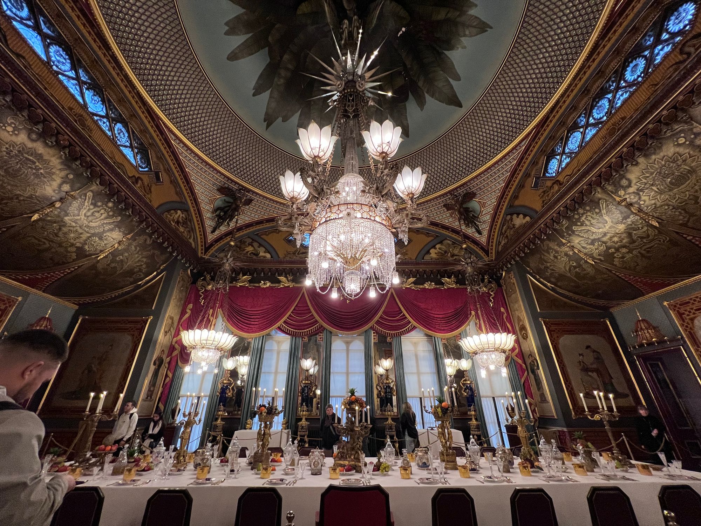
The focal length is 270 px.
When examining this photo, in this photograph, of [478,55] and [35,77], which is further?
[478,55]

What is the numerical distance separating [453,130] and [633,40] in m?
2.97

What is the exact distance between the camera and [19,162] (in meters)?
3.51

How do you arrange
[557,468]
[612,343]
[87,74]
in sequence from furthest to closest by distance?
[612,343]
[87,74]
[557,468]

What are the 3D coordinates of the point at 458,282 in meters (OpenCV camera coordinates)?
(3.17, 0.56, 8.02)

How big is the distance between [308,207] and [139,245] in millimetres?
4197

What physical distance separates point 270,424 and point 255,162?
5.79m

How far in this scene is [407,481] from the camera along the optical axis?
10.0ft

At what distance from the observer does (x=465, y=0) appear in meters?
4.64

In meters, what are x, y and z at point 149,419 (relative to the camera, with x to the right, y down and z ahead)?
(-4.37, 3.41, 5.96)

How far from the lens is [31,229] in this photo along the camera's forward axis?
4176 millimetres

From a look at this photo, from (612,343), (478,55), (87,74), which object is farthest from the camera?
(612,343)

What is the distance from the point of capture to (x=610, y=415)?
11.7ft

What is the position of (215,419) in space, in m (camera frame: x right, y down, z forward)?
(-3.98, 4.60, 8.05)

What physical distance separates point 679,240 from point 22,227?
10172 mm

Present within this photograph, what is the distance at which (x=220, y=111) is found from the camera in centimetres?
594

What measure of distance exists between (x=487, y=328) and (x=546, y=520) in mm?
4852

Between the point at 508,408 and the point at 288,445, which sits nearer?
the point at 288,445

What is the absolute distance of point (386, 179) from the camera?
3.64 m

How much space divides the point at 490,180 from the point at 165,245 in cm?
782

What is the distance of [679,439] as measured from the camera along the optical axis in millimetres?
5676

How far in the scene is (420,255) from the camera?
8148mm

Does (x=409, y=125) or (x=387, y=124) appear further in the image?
(x=409, y=125)
